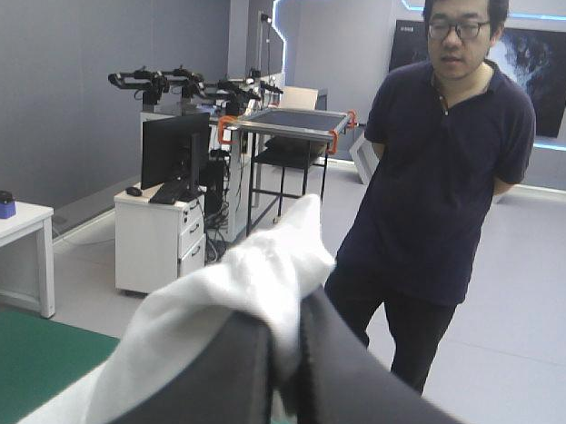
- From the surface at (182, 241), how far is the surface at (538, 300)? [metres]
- It's about 2.313 m.
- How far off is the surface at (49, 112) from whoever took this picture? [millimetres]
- About 2897 mm from the camera.
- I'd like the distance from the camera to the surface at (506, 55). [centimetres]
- Roughly 481.2 cm from the viewpoint.
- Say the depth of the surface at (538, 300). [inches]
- The camera is 117.9 in from the surface at (538, 300).
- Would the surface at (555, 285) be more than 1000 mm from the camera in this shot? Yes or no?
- yes
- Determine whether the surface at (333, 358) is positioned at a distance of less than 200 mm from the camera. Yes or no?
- yes
